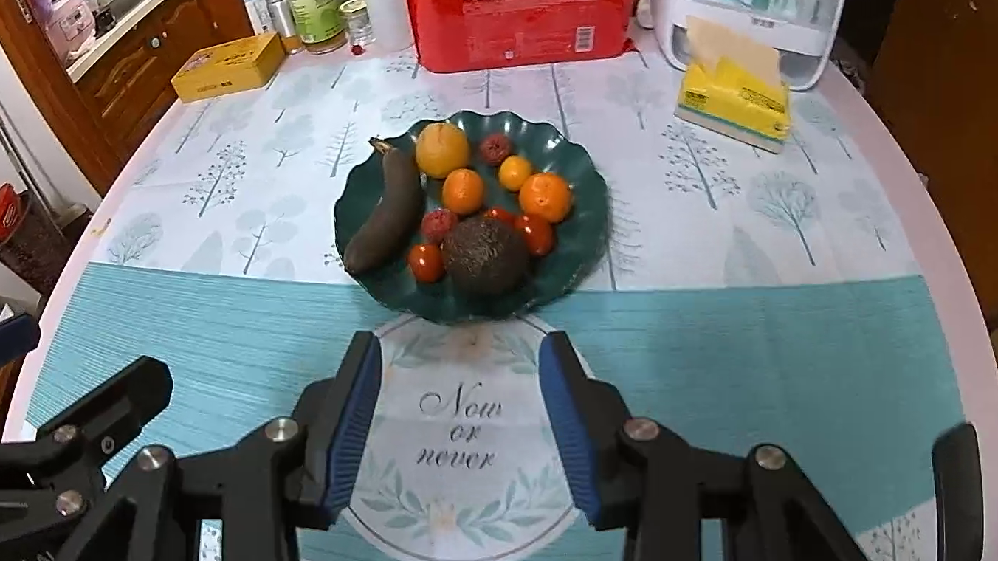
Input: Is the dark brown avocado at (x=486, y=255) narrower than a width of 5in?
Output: Yes.
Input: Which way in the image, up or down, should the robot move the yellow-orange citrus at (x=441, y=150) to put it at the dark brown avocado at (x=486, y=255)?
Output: Down.
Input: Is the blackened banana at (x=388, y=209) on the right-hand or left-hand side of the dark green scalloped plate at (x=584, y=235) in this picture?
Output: Left.
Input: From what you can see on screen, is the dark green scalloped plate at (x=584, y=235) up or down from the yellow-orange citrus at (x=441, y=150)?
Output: Down.
